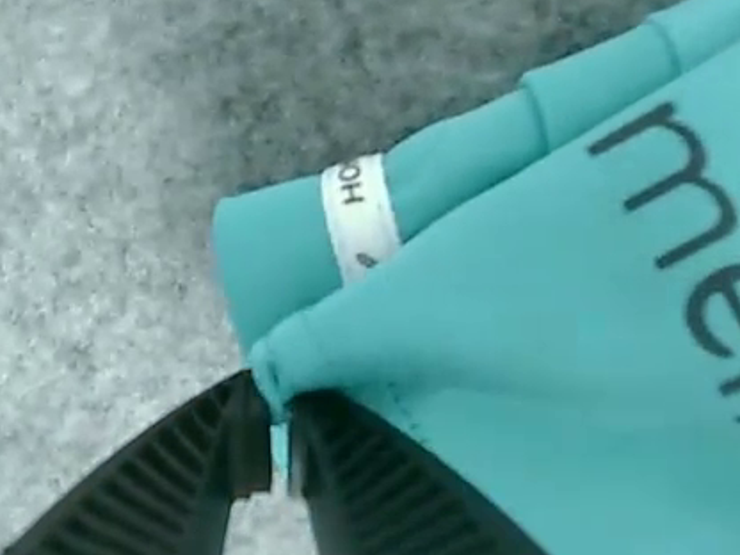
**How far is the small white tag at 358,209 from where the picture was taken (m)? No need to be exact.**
roughly 0.12 m

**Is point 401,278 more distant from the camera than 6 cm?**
yes

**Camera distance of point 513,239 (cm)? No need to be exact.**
roughly 12 cm

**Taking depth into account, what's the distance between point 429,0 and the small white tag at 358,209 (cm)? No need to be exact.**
roughly 4 cm

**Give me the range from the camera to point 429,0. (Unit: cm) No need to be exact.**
roughly 13 cm

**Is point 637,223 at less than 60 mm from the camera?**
no

